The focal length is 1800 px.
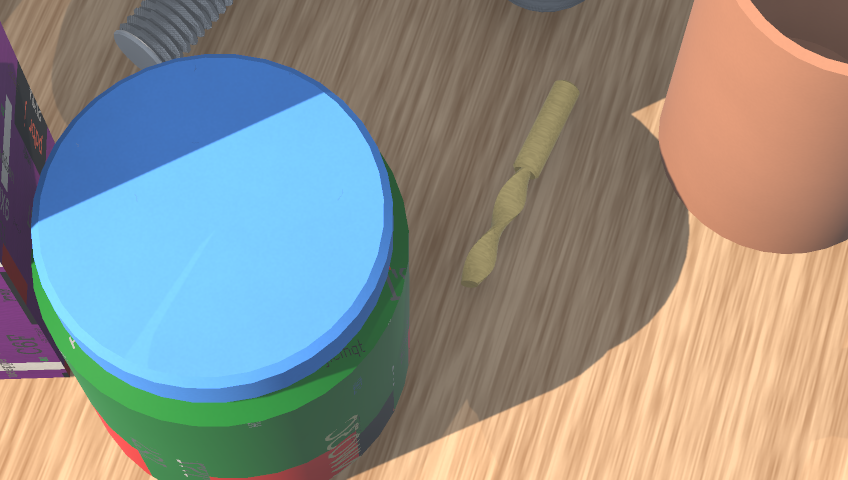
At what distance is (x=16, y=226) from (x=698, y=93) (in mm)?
175

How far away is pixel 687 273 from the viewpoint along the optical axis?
508 mm

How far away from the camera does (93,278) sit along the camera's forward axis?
39.9 cm

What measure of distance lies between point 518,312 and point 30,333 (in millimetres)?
134

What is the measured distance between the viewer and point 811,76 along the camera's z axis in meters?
0.41

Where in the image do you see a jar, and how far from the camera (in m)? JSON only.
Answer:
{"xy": [226, 270], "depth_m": 0.400}

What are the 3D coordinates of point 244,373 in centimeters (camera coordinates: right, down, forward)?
(-3.9, 2.9, 39.1)

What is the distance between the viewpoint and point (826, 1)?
50.8cm

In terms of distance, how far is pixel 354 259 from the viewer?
0.40 metres

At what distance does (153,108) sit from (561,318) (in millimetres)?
144

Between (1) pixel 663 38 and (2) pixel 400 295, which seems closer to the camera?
(2) pixel 400 295

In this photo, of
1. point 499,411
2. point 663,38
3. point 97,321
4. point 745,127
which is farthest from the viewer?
point 663,38

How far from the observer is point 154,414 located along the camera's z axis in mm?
408

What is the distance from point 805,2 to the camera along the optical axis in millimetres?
511

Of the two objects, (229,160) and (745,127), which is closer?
(229,160)

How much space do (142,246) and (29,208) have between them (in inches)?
2.29

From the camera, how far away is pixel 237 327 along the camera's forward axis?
395 mm

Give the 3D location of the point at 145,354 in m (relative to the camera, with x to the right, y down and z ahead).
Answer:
(-0.061, 0.025, 0.393)
